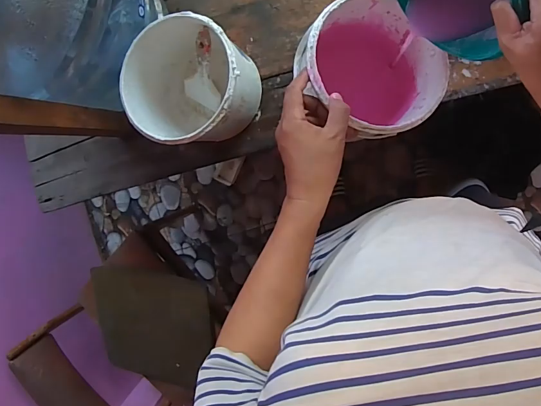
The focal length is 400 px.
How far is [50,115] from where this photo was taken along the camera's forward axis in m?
0.475

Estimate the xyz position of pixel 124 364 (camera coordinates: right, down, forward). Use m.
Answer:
(-0.511, 0.541, 1.186)

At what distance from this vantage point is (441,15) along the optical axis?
0.391 meters

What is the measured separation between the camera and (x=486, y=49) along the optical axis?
1.188 feet

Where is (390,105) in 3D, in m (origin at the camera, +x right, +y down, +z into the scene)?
(0.193, -0.158, 0.607)

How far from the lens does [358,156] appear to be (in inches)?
52.86

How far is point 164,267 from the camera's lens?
981mm

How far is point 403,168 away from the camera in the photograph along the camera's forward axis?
4.195 feet

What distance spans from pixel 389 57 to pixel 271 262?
0.380 metres

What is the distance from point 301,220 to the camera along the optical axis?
16.44 inches

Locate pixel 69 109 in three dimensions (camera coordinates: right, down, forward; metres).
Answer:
(-0.302, -0.121, 0.518)

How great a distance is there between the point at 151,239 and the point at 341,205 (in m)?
0.654

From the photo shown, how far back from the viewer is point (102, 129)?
1.976 ft

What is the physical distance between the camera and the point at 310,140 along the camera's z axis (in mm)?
405
